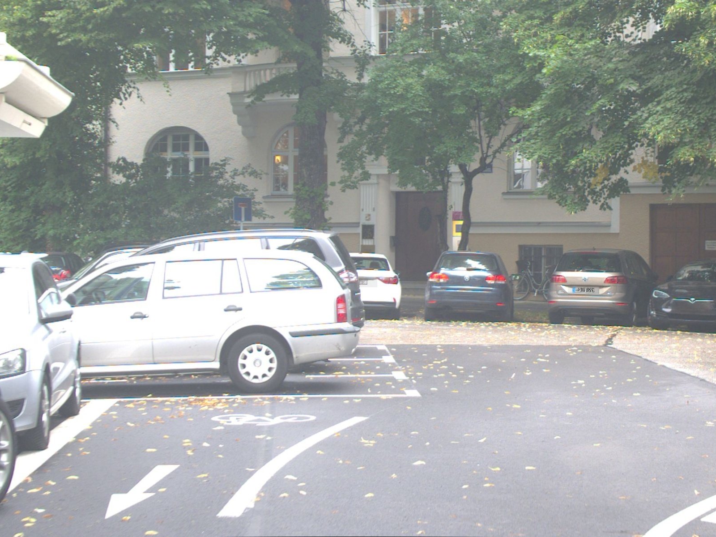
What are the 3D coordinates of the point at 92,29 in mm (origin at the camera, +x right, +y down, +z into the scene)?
(-5809, -5200, 33550)

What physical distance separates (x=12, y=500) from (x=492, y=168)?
2701 centimetres

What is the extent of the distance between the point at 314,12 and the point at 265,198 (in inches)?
185

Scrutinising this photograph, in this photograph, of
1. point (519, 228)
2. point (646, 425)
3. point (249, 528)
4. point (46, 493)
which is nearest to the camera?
point (249, 528)

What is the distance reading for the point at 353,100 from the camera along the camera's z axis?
35.5 metres

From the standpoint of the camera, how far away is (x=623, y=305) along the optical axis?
30066 mm

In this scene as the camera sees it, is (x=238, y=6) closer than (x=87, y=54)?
Yes

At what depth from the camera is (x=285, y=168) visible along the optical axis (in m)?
45.2

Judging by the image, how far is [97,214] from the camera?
3890 centimetres

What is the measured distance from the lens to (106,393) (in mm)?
15711

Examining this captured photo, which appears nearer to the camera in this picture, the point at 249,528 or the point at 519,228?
the point at 249,528

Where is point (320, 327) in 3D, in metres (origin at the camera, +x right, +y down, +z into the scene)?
(-0.38, 0.60, 15.52)

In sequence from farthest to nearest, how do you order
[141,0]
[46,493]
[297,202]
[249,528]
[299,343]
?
[297,202] > [141,0] > [299,343] > [46,493] > [249,528]

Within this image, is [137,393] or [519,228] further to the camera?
[519,228]

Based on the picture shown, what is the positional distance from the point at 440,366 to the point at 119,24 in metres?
14.9

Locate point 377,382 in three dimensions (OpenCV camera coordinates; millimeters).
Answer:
(215, 1237, 16797)

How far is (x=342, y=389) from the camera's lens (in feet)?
52.4

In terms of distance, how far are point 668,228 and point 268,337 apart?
84.9 feet

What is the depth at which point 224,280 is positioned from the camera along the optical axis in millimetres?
15441

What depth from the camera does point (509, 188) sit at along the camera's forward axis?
41644mm

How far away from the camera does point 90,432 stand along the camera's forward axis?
40.8ft

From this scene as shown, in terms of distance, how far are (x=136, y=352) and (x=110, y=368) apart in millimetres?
307

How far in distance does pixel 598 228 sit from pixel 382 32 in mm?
8189
